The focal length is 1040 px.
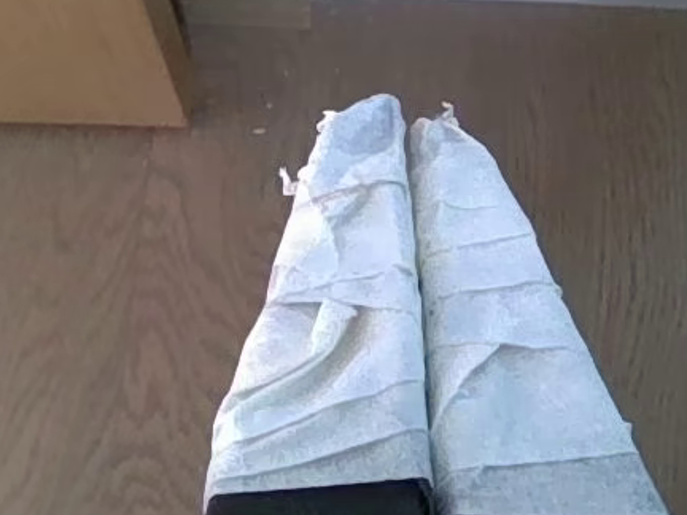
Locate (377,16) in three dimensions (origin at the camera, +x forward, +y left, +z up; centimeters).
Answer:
(78.2, -2.6, 18.4)

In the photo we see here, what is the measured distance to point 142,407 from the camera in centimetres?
69.0

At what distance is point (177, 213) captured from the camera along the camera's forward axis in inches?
28.75

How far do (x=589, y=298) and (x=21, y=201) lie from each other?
1.326ft

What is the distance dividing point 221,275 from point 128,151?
116 millimetres

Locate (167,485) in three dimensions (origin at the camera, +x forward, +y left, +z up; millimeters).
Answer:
(677, 114, -146)

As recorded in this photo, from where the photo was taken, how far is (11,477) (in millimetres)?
674

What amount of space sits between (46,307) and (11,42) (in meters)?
0.19

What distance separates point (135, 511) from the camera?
671mm

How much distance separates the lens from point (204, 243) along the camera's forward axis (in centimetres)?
72.5

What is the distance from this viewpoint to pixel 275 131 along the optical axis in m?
0.75

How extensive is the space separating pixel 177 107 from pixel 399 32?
18.8 cm

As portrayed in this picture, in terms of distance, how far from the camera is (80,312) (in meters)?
0.71

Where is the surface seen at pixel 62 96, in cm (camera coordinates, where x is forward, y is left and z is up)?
(68.1, 18.8, 10.8)

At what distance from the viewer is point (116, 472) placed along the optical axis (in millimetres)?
678

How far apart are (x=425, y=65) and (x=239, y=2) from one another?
14.6cm

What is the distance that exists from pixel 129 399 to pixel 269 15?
0.30 m

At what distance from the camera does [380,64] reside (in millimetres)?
771
